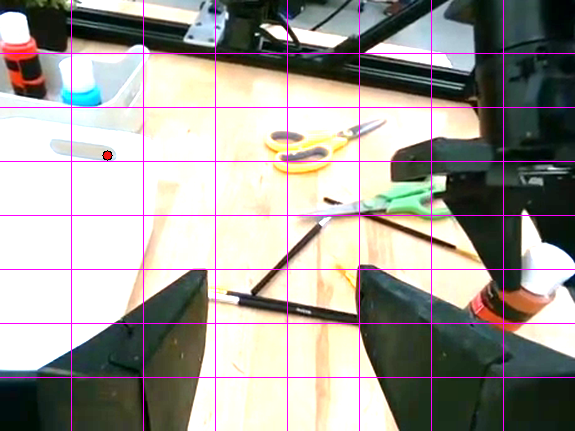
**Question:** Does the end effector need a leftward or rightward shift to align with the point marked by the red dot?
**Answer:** Left

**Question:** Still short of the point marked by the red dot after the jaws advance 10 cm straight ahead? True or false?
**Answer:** True

